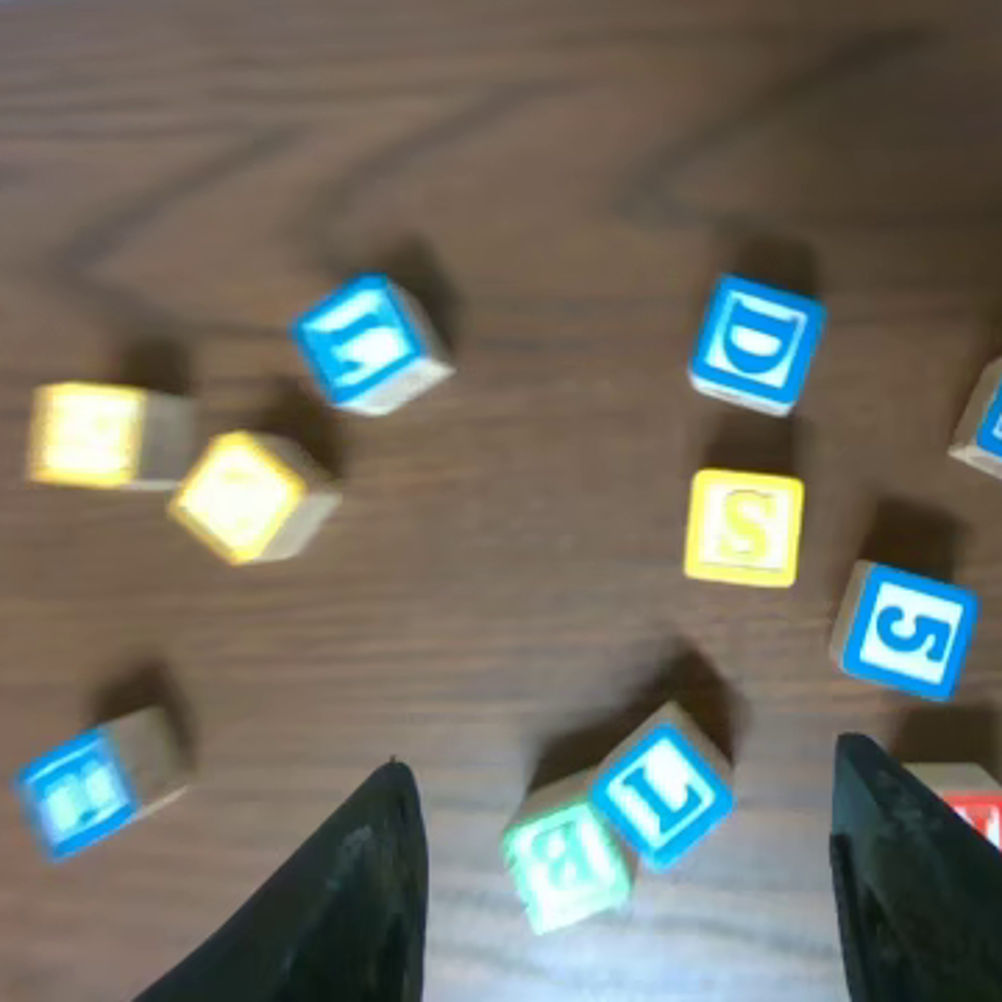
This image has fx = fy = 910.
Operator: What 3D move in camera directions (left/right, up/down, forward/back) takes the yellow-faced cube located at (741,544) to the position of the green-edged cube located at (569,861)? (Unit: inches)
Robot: left by 1.9 inches, then down by 3.5 inches, then forward by 0.1 inches
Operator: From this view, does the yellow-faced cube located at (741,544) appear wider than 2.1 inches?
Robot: no
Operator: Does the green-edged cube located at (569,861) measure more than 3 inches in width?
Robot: no
